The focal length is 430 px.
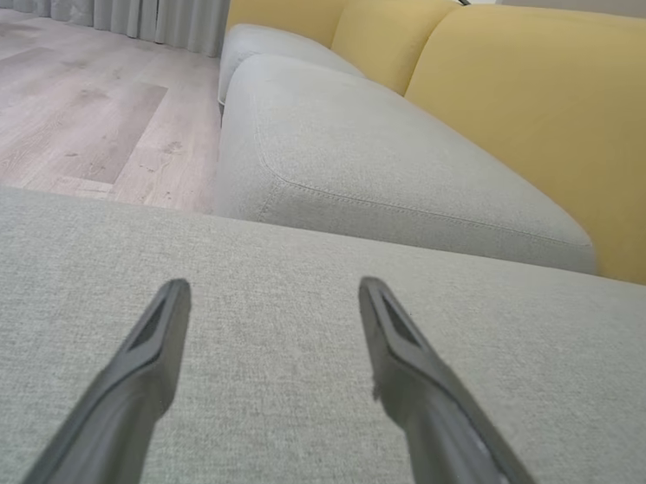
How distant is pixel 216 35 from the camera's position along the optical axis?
10.540ft

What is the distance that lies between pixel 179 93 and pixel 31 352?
2101 millimetres

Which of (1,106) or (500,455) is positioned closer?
(500,455)

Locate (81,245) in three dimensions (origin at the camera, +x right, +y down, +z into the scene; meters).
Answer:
(-0.137, 0.002, 0.227)

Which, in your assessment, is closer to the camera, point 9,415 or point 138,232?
point 9,415

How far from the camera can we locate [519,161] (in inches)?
37.63

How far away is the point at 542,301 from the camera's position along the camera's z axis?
0.34 metres

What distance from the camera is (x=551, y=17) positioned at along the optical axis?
3.370 feet

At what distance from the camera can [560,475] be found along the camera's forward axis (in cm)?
18.1

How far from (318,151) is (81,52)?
7.587ft

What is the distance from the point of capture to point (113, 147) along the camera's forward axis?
49.82 inches

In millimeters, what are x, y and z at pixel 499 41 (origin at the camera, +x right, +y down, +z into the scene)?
(436, -500, 1124)

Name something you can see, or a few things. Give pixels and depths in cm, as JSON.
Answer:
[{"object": "grey seat cushion", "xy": [375, 161], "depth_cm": 61.8}]

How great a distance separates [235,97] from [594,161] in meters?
0.76

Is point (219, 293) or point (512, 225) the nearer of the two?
point (219, 293)

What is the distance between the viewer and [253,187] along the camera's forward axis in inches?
21.92

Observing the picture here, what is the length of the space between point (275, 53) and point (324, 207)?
47.59 inches

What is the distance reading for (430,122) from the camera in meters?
1.05
